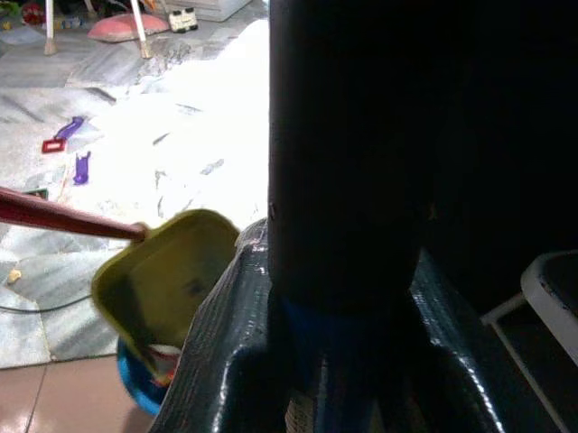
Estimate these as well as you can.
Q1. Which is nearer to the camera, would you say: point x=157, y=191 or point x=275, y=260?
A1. point x=275, y=260

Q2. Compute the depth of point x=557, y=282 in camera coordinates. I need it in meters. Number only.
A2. 0.52

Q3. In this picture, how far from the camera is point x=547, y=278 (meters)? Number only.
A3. 0.54

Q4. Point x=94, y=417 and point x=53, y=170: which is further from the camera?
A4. point x=53, y=170

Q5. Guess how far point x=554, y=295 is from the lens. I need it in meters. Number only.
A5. 0.51

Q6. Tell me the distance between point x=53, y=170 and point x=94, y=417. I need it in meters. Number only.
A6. 0.87

